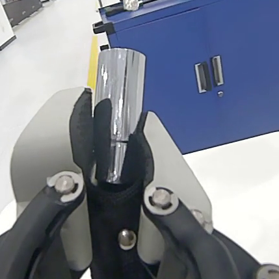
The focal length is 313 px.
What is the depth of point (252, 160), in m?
0.543
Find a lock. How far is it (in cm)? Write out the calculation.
Pixel: (119, 97)
Edges: (112, 181), (121, 48)
Size in the image = √((121 - 112)² + (181 - 48)²) = 133 px
Physical size ≈ 5.2 cm
Distance = focal length · physical size / size in the image = 313 · 5.2 / 133 = 12.2 cm
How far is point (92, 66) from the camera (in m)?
3.468
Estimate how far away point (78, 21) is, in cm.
576.7
